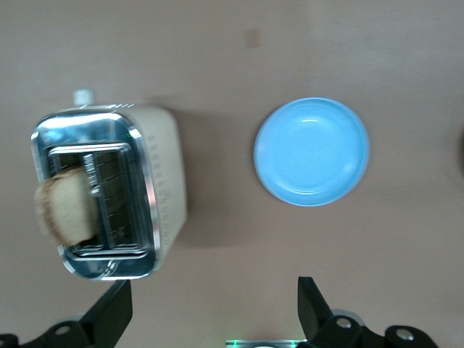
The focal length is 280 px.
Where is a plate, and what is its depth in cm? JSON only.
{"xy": [312, 145], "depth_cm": 51.5}
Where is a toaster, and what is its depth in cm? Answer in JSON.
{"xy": [126, 145], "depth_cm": 35.6}
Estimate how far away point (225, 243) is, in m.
0.586
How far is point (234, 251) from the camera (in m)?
0.589
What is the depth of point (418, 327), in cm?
60.8
